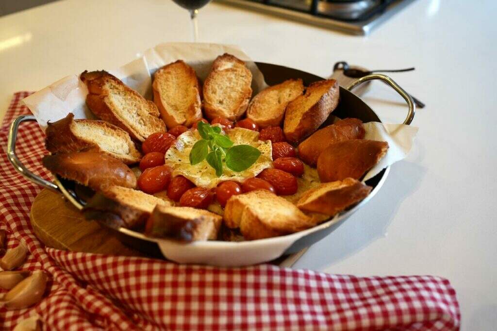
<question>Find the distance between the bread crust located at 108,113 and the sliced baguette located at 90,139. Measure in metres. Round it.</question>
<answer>Looks like 0.05 m.</answer>
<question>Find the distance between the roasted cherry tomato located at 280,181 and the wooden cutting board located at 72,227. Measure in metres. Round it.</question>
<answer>Looks like 0.19 m.</answer>
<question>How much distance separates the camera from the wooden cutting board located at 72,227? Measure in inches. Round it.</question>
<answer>About 20 in from the camera.</answer>
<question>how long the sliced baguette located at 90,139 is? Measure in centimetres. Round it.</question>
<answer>That's around 9 cm.</answer>
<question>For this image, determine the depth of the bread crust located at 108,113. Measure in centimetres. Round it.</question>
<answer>Roughly 59 cm.</answer>
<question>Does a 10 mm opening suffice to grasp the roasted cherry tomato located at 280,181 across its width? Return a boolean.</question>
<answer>False</answer>
